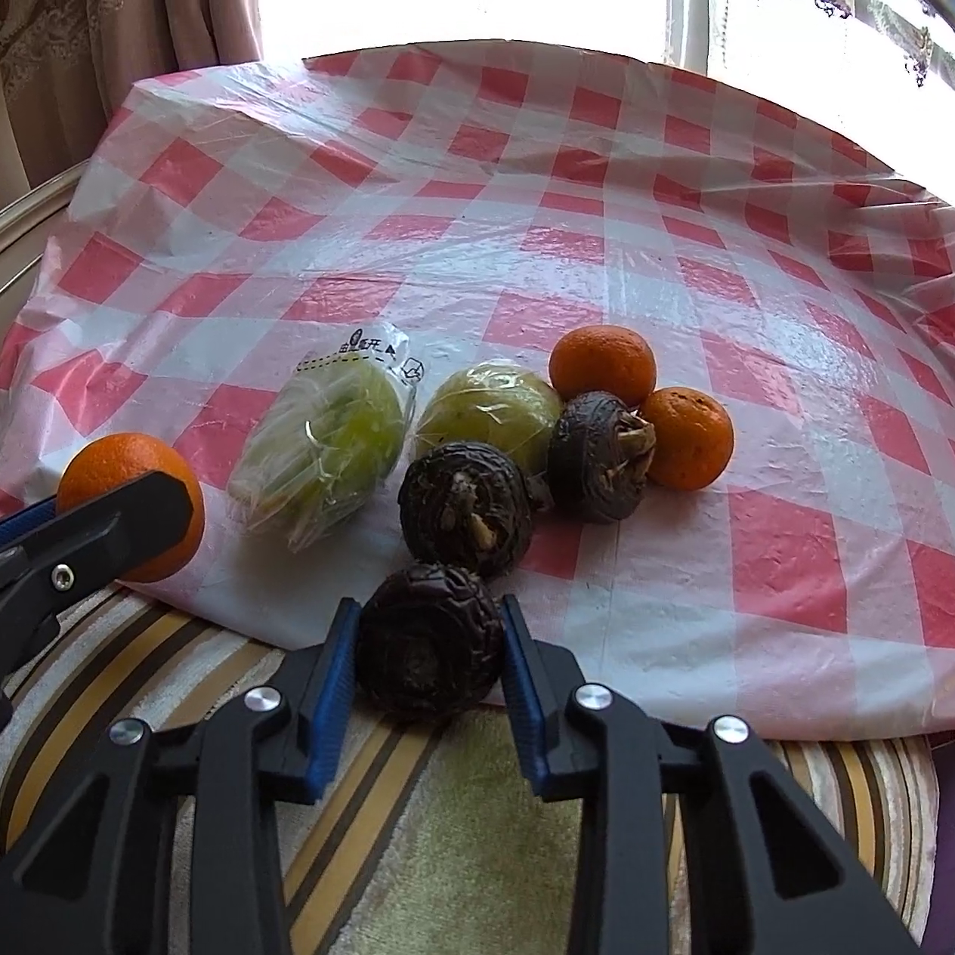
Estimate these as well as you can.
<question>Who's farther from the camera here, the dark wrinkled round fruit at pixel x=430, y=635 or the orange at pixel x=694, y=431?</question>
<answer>The orange.</answer>
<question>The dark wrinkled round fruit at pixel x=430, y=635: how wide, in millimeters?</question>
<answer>About 34 millimeters.</answer>
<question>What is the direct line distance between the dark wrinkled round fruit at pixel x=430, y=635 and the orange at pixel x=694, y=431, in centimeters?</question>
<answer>About 10.7 centimeters.</answer>
